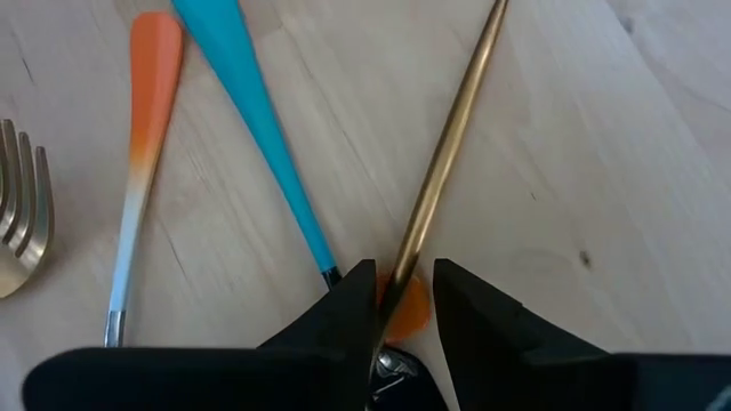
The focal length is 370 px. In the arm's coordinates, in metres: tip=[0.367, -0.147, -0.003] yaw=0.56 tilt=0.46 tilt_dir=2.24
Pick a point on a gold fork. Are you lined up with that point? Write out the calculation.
Gold fork: pixel (26, 198)
Spot straight below the gripper: (402, 273)
Gap right in the image ~ -0.122 m
Gap up in the image ~ 0.023 m
Image right, in the arm's axes = (cos(yaw), sin(yaw)) = (cos(0.56), sin(0.56)) = (0.847, 0.531)
Image up, in the arm's axes = (-sin(yaw), cos(yaw)) = (-0.531, 0.847)
Move = gap right * image right + gap up * image up = -0.122 * (0.847, 0.531) + 0.023 * (-0.531, 0.847) = (-0.116, -0.045) m
Goal = tip + move = (0.367, -0.147) + (-0.116, -0.045) = (0.251, -0.192) m
Distance to move = sqrt((-0.116)**2 + (-0.045)**2) = 0.124 m
Lined up (within 0.02 m)? 0.124 >= 0.02, so no
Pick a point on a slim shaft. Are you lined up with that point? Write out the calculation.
Slim shaft: pixel (455, 126)
Spot straight below the gripper: (402, 273)
Gap right in the image ~ 0.016 m
Gap up in the image ~ 0.045 m
Image right, in the arm's axes = (cos(yaw), sin(yaw)) = (cos(0.56), sin(0.56)) = (0.847, 0.531)
Image up, in the arm's axes = (-sin(yaw), cos(yaw)) = (-0.531, 0.847)
Move = gap right * image right + gap up * image up = 0.016 * (0.847, 0.531) + 0.045 * (-0.531, 0.847) = (-0.010, 0.047) m
Goal = tip + move = (0.367, -0.147) + (-0.010, 0.047) = (0.357, -0.100) m
Distance to move = sqrt((-0.010)**2 + 0.047**2) = 0.048 m
Lined up (within 0.02 m)? 0.048 >= 0.02, so no
